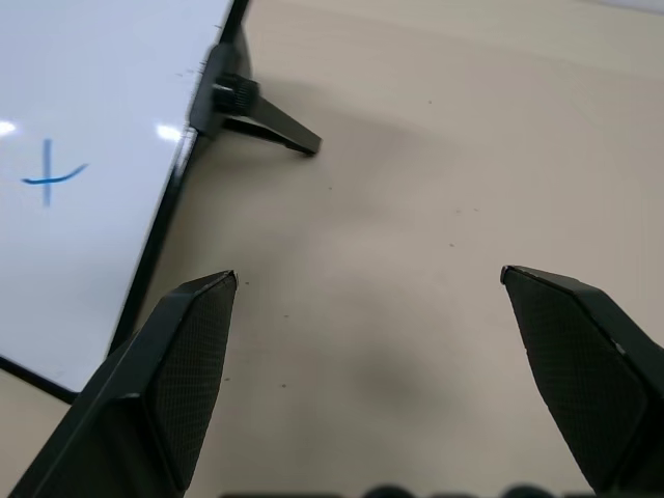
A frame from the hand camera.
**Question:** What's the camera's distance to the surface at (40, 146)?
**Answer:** Approximately 0.157 meters.

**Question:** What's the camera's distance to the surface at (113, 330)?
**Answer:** Approximately 0.148 meters.

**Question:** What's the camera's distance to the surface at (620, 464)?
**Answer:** Approximately 0.065 meters.

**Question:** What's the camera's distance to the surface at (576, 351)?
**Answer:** Approximately 0.072 meters.

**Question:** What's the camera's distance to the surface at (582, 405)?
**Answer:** Approximately 0.071 meters.

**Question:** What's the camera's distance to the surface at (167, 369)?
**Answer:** Approximately 0.064 meters.

